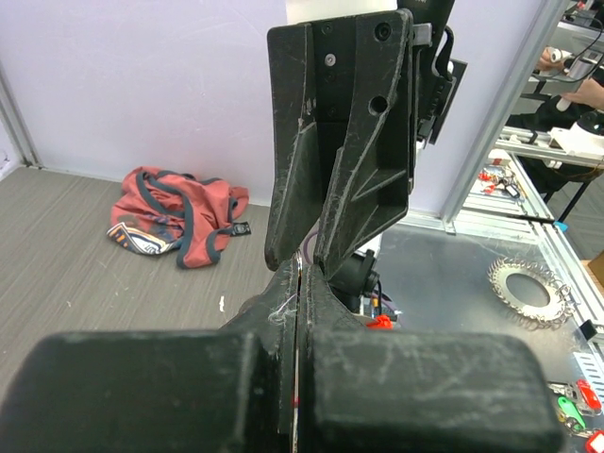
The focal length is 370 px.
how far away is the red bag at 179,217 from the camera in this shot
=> approximately 73 cm
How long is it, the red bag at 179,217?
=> approximately 27 cm
